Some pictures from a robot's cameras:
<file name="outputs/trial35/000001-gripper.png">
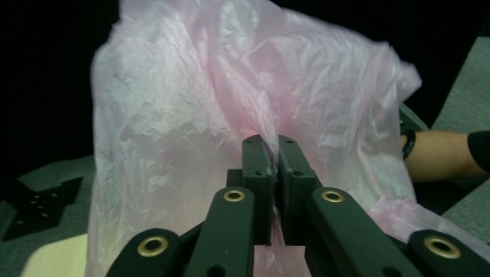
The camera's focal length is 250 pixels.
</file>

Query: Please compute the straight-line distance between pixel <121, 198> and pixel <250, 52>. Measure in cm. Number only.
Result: 11.6
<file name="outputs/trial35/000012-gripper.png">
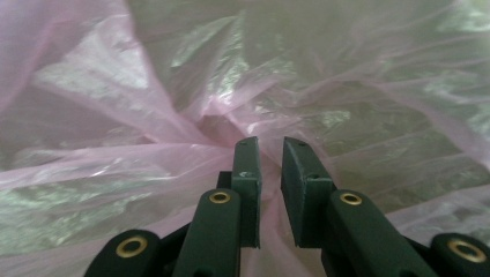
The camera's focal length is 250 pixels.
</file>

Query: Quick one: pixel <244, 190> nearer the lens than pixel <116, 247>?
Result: no
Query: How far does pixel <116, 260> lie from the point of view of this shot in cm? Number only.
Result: 5.1
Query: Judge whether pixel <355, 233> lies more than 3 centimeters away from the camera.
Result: yes
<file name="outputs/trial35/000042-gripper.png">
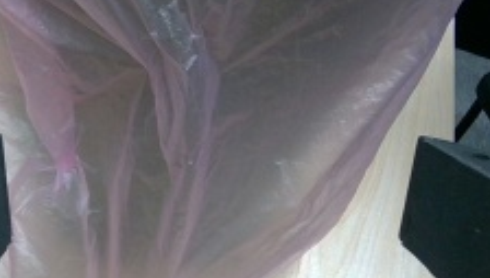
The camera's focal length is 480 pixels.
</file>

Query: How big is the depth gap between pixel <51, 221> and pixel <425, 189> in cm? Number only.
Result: 6.0
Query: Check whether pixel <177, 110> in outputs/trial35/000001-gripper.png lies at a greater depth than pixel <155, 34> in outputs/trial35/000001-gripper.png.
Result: no
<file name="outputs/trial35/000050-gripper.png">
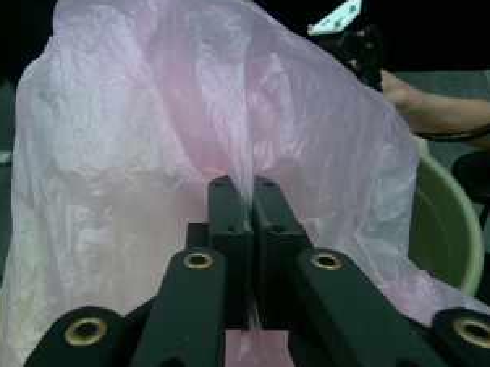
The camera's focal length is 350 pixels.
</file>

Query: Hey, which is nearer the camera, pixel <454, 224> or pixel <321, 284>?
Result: pixel <321, 284>
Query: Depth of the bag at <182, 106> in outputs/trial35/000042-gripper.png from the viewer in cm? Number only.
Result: 11.2
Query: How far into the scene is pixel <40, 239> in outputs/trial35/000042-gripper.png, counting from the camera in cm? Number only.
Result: 16.3
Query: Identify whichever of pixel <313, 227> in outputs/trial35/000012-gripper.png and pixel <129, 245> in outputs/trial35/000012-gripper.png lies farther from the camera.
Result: pixel <313, 227> in outputs/trial35/000012-gripper.png
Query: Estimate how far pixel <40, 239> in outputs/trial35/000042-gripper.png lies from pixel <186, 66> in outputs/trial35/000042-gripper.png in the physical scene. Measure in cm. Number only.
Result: 10.2
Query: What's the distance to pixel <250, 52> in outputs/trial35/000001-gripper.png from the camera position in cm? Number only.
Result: 16.0
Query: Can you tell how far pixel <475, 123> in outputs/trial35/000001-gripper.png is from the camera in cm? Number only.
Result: 133.1
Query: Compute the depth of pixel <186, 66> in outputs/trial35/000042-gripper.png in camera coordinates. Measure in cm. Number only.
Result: 10.0
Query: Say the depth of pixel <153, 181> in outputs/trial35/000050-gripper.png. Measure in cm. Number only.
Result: 14.2
